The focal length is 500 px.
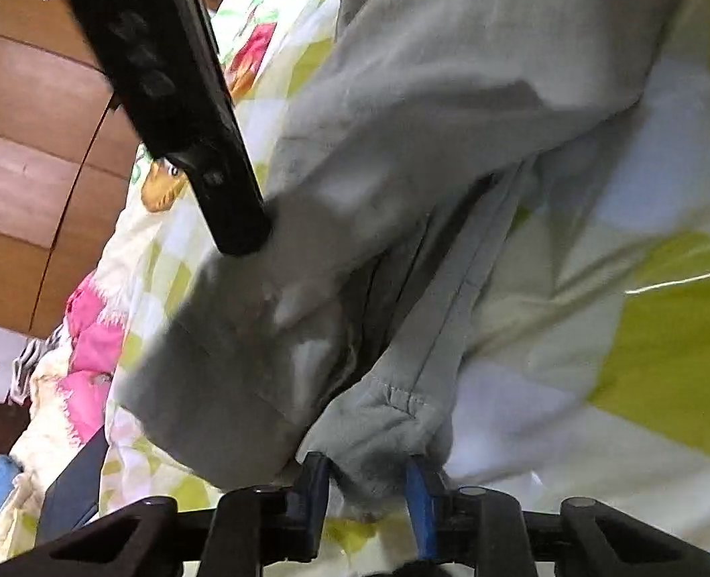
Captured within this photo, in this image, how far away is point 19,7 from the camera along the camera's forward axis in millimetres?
1634

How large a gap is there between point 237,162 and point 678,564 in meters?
0.119

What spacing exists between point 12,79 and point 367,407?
7.900 feet

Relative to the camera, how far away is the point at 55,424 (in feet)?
2.391

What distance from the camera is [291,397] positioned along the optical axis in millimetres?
171

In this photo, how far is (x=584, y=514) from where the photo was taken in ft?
0.263

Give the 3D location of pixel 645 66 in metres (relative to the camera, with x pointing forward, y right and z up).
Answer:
(0.122, 0.085, 0.069)

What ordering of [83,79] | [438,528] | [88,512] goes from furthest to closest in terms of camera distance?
[83,79] → [88,512] → [438,528]

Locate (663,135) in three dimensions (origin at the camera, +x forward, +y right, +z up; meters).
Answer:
(0.118, 0.086, 0.046)

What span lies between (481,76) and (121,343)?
647 millimetres

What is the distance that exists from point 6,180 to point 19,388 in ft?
3.628

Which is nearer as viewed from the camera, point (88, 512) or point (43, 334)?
point (88, 512)

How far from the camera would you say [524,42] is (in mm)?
126

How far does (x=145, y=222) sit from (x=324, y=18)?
0.542 m

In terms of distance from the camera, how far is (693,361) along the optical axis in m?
0.101

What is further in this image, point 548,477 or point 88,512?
point 88,512

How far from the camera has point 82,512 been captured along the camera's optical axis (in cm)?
45.9

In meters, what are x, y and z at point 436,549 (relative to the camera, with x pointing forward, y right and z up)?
(0.092, 0.017, -0.053)

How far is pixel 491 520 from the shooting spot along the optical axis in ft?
0.270

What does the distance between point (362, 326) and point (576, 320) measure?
3.00 inches

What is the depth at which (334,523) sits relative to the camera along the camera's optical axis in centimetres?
17.8

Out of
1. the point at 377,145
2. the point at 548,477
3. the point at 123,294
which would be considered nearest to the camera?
the point at 548,477
